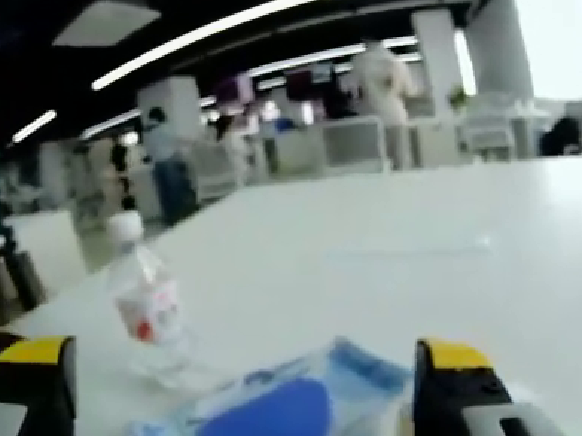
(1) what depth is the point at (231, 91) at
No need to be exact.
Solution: About 3.28 m from the camera.
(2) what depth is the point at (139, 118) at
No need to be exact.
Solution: About 4.68 m from the camera.
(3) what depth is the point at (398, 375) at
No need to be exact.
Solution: About 0.21 m from the camera.
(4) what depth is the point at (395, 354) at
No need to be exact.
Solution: About 0.27 m from the camera.
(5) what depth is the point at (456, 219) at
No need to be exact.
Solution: About 0.55 m from the camera.
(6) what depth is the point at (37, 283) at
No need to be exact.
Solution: About 1.40 m from the camera.
